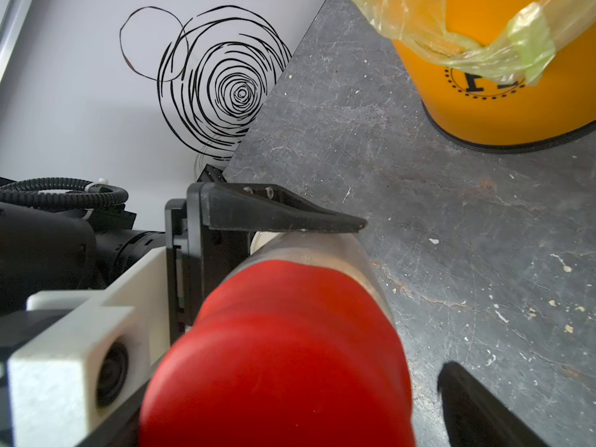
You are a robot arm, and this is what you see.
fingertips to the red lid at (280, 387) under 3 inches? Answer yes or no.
Yes

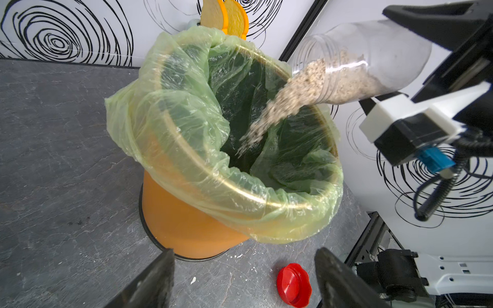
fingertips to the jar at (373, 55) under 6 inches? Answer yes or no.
No

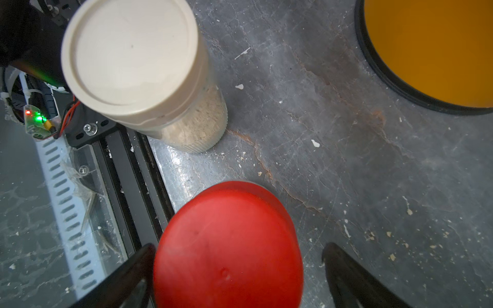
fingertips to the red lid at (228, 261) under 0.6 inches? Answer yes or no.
No

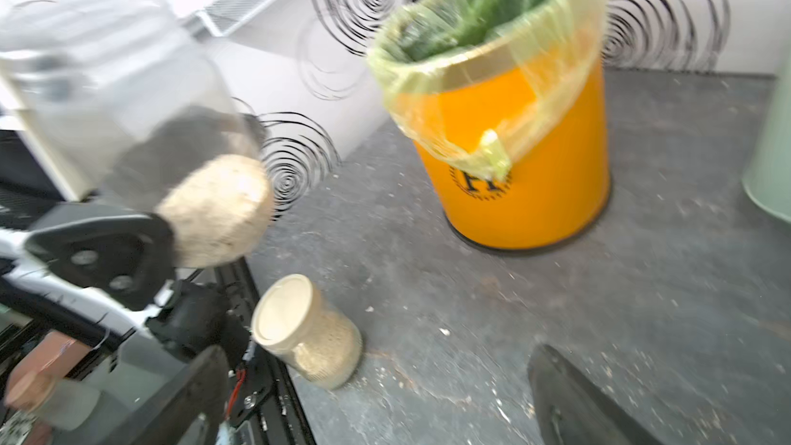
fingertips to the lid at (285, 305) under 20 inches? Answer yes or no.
Yes

